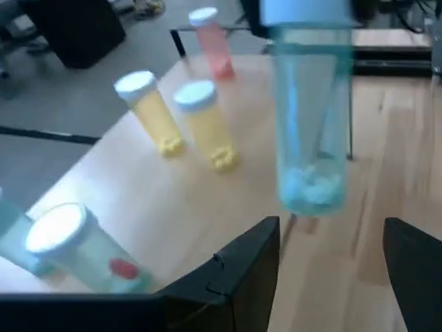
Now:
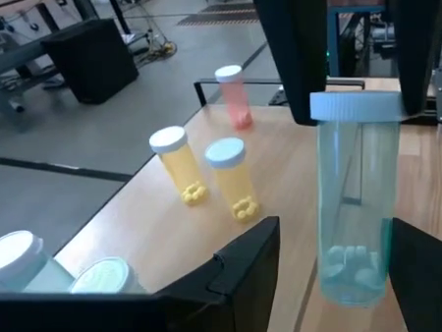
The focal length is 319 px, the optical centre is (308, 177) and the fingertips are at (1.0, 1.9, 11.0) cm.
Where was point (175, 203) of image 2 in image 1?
[151, 156]
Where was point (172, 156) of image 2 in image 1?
[142, 105]
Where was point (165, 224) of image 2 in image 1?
[140, 177]
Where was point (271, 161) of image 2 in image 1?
[254, 111]
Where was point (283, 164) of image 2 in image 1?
[265, 113]
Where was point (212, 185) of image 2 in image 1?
[188, 134]
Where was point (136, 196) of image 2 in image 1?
[110, 151]
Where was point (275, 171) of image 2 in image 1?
[256, 120]
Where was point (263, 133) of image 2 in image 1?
[246, 82]
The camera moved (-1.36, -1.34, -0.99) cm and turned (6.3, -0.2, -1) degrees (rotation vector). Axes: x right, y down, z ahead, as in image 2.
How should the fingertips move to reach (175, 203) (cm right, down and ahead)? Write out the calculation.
Same point in image 1: (151, 156)
Lens distortion: small
Without the rotation = (151, 156) rotated by (-6.3, 0.2, 1) degrees = (153, 188)
Parallax in x = 153 − 175 = -22 px
Pixels from centre = 153 − 308 = -155 px
Depth = (focal length × move right − pixels from centre × move ahead) ÷ parallax = (319 × (-1.36) − (-155) × (-0.99)) ÷ (-22) = (-433.84 − 153.45) ÷ (-22) = -587.29 ÷ (-22) = 26.7 cm
Right of the camera = (x − centre x) × depth ÷ focal length = (175 − 308) × 26.7 ÷ 319 = -11.1 cm
Down from the camera = (y − centre y) × depth ÷ focal length = (203 − 177) × 26.7 ÷ 319 = 2.2 cm
From the fingertips = (right, down, depth) − fingertips = (-11.1, 2.2, 26.7) − (1.0, 1.9, 11.0) = (-12.1, 0.3, 15.7) cm
Between the fingers? no
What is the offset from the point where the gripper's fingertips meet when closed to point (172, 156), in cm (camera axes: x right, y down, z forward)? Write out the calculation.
Same point in image 1: (142, 105)
Lens distortion: small
Without the rotation = (142, 105) rotated by (-6.3, 0.2, 1) degrees = (147, 138)
Parallax in x = 147 − 172 = -25 px
Pixels from centre = 147 − 308 = -161 px
Depth = (focal length × move right − pixels from centre × move ahead) ÷ parallax = (319 × (-1.36) − (-161) × (-0.99)) ÷ (-25) = (-433.84 − 159.39) ÷ (-25) = -593.23 ÷ (-25) = 23.7 cm
Right of the camera = (x − centre x) × depth ÷ focal length = (172 − 308) × 23.7 ÷ 319 = -10.1 cm
Down from the camera = (y − centre y) × depth ÷ focal length = (156 − 177) × 23.7 ÷ 319 = -1.6 cm
From the fingertips = (right, down, depth) − fingertips = (-10.1, -1.6, 23.7) − (1.0, 1.9, 11.0) = (-11.1, -3.5, 12.7) cm
Between the fingers? no
